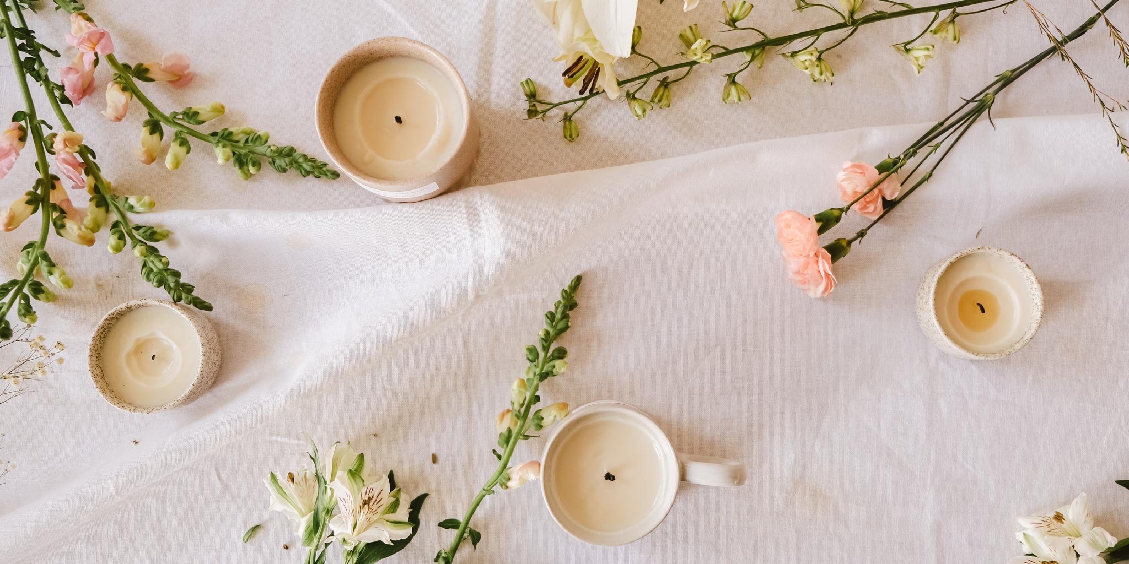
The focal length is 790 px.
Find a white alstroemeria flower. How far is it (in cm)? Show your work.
Pixel: (1071, 528)
Opposite edges: (1016, 519), (1117, 539)
Apparent size = √((1117 - 1016)² + (539 - 519)²) = 103 px
Real size ≈ 5.9 cm
Depth = focal length · real size / apparent size = 790 · 5.9 / 103 = 45.3 cm
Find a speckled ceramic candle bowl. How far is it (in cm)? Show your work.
Pixel: (411, 185)
Opposite edges: (344, 54), (451, 189)
Apparent size = √((451 - 344)² + (189 - 54)²) = 172 px
Real size ≈ 9.4 cm
Depth = focal length · real size / apparent size = 790 · 9.4 / 172 = 43.2 cm
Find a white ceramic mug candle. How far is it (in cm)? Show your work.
Pixel: (618, 474)
Opposite edges: (541, 474), (744, 472)
Apparent size = √((744 - 541)² + (474 - 472)²) = 203 px
Real size ≈ 11.7 cm
Depth = focal length · real size / apparent size = 790 · 11.7 / 203 = 45.5 cm
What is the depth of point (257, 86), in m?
0.49
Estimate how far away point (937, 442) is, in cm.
47.6
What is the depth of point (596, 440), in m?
0.46
